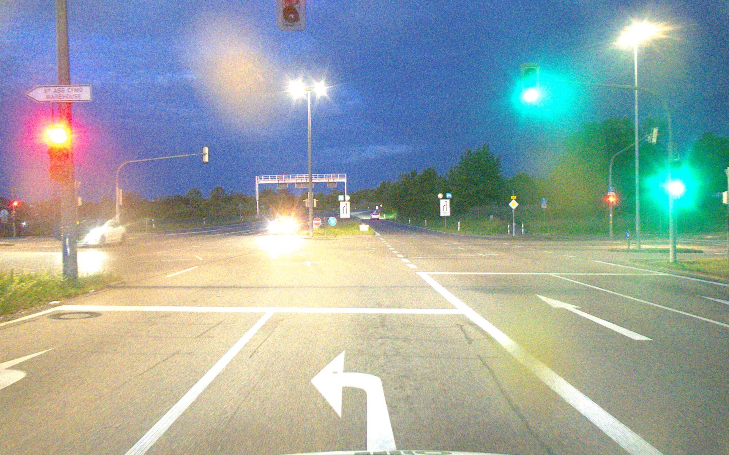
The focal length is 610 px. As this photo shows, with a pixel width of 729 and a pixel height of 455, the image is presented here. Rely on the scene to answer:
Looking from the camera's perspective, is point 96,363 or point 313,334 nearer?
point 96,363

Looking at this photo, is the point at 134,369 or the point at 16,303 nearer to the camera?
the point at 134,369

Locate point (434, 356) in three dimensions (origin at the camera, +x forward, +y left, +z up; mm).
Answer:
(7014, -738, -1452)

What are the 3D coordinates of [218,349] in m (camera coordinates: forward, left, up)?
(7.31, 1.81, -1.43)

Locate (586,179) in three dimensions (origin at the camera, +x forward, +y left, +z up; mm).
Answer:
(63164, -22271, 4370)

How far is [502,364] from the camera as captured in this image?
6.75 metres

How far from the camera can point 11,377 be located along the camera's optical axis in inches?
236

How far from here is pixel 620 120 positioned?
6291cm

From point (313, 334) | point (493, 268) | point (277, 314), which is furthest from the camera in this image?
point (493, 268)

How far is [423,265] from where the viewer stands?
20886 mm

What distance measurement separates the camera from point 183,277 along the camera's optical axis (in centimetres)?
1612

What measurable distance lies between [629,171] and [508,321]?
56544 mm

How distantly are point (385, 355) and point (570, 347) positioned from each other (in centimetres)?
233

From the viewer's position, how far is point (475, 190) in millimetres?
73988

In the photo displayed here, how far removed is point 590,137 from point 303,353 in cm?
5981

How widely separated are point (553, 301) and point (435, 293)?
8.18 feet

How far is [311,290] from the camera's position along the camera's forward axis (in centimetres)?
1359

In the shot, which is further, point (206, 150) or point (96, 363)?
point (206, 150)

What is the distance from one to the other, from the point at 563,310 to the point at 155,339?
672cm

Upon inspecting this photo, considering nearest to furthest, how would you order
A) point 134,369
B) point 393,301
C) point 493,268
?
point 134,369 < point 393,301 < point 493,268

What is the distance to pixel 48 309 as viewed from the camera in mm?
10554

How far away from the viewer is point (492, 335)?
824cm

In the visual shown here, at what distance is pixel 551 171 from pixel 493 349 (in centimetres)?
6226
